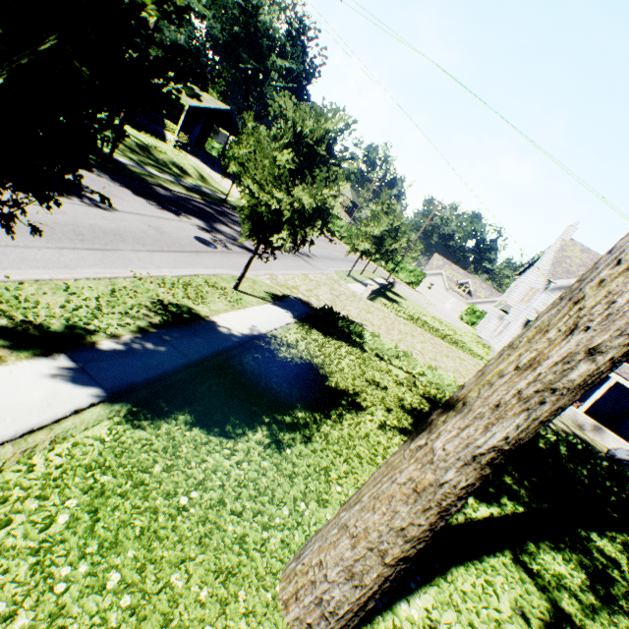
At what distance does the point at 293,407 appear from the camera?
6648 mm

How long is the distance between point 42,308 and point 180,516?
433 centimetres

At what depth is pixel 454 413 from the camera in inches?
103

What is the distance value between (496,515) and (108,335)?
8.18 m

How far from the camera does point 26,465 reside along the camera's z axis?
3.46m

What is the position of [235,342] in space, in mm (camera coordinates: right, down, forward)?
(-1997, 707, 7938)

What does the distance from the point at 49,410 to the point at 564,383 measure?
553 cm

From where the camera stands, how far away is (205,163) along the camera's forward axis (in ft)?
120

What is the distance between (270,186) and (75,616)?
8.65 m

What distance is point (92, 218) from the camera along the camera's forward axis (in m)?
9.77

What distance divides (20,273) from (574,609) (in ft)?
36.3

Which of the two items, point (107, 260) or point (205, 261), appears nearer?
point (107, 260)

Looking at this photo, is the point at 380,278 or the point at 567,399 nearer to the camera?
the point at 567,399

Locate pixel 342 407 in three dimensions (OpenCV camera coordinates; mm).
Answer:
(671, 2226, 7539)

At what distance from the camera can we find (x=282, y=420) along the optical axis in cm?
618

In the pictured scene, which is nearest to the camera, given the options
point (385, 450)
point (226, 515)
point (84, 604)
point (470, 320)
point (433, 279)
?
point (84, 604)

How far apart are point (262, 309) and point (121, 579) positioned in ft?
27.0

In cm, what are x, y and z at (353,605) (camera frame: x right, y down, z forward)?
(37, 274, 296)

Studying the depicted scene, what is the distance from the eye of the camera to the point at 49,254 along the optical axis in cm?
706

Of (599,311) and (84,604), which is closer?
(599,311)

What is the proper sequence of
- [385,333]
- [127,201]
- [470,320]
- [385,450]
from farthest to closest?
[470,320]
[385,333]
[127,201]
[385,450]

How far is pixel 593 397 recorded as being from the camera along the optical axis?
20.6 m

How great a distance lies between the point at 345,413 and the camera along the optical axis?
7.38 metres
